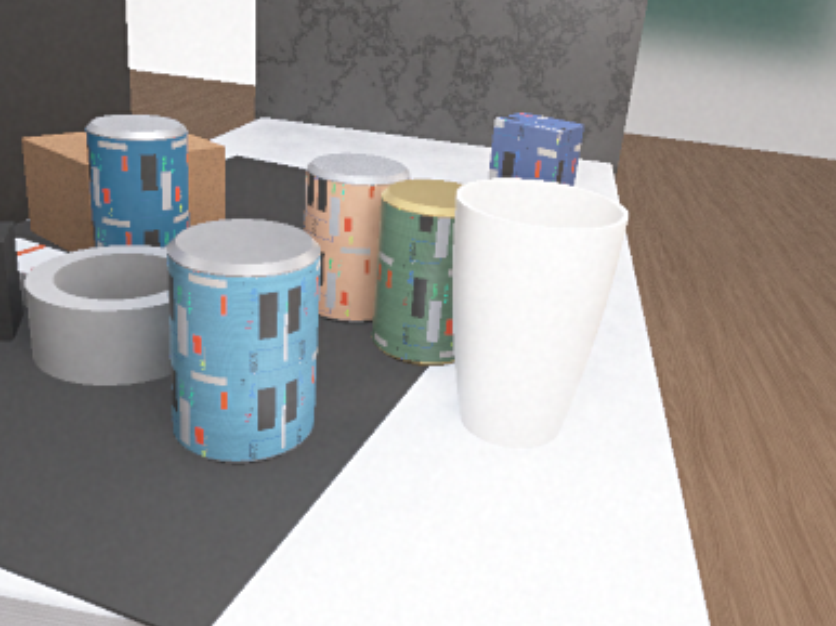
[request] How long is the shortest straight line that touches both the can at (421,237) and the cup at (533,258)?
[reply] Around 1.9 centimetres.
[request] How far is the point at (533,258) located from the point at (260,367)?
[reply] Around 14.3 centimetres.
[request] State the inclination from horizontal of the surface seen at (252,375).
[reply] Around 90°.
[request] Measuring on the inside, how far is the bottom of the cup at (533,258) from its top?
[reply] Around 13.2 centimetres.
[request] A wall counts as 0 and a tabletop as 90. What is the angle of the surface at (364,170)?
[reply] Around 88°.
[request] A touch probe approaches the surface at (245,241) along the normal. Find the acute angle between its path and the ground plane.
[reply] Around 90°.
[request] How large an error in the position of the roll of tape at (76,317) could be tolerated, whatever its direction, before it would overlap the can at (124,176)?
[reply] Around 1.7 centimetres.
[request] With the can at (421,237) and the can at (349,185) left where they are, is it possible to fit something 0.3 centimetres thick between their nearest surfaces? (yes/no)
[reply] Yes.
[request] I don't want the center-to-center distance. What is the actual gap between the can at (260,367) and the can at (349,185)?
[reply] Around 10.4 centimetres.
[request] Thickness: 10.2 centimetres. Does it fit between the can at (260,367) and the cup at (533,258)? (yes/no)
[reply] No.
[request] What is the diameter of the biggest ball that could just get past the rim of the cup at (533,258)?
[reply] Around 8.8 centimetres.
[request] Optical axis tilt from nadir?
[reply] Around 65°.
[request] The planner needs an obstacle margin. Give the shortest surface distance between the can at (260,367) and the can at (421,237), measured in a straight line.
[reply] Around 8.0 centimetres.
